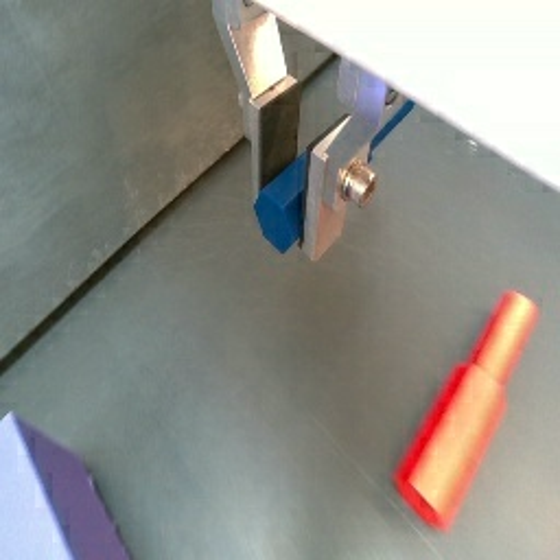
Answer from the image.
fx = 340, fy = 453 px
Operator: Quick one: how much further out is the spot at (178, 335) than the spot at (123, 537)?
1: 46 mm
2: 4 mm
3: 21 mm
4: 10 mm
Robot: 1
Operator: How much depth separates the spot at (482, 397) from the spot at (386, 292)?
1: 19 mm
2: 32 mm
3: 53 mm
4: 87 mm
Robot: 3
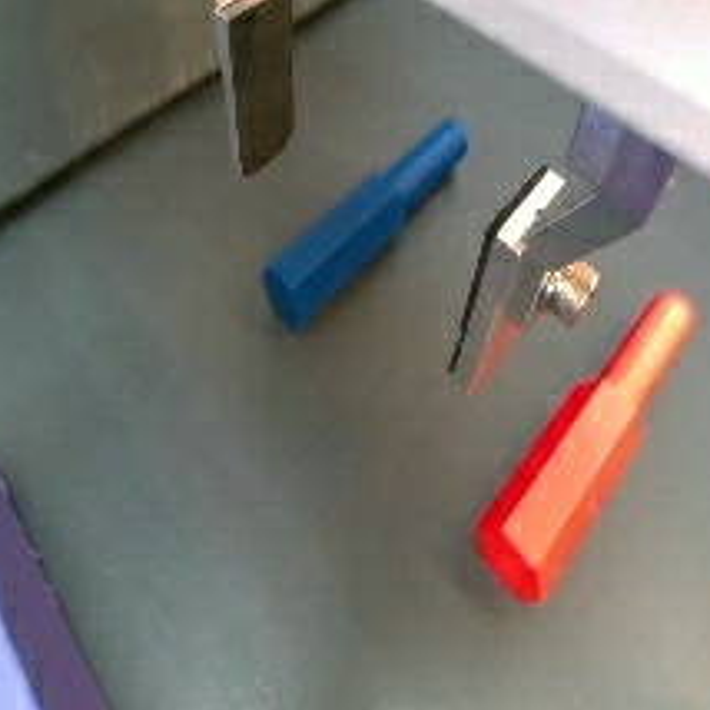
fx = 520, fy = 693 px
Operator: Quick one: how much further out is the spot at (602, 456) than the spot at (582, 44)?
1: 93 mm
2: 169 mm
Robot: 1
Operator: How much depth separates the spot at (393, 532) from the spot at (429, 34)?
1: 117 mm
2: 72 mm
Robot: 1
